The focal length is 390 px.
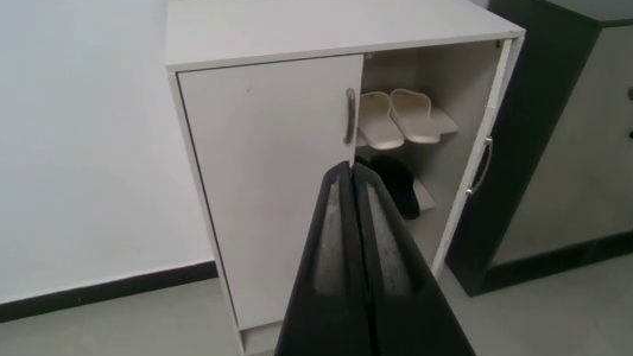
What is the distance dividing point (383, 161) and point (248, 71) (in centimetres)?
56.6

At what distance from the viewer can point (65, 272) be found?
1.014 metres

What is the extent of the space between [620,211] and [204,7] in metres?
1.235

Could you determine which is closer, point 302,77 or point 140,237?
point 302,77

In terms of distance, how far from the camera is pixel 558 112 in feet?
2.386

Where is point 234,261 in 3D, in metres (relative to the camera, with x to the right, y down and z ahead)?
(-0.154, 0.157, 0.724)

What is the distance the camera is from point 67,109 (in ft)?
2.495

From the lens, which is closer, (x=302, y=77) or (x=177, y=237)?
(x=302, y=77)

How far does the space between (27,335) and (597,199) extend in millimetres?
1566

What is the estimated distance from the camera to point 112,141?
2.700ft

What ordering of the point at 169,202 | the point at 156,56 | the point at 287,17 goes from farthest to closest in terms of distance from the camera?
the point at 169,202, the point at 156,56, the point at 287,17

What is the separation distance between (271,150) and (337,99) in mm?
125

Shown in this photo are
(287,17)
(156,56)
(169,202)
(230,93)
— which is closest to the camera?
(230,93)

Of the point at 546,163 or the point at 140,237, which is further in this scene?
the point at 140,237

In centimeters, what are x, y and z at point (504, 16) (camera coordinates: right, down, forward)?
(39.5, -34.1, 82.3)

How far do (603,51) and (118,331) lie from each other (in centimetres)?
127.5

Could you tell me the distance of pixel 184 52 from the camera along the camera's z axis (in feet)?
1.603

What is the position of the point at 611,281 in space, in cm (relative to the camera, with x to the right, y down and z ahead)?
(97.3, 34.3, 125.3)

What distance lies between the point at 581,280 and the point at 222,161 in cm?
126.1

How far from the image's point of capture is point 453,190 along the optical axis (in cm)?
83.5

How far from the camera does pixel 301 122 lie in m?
0.577

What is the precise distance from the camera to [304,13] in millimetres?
620

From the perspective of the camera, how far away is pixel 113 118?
793mm
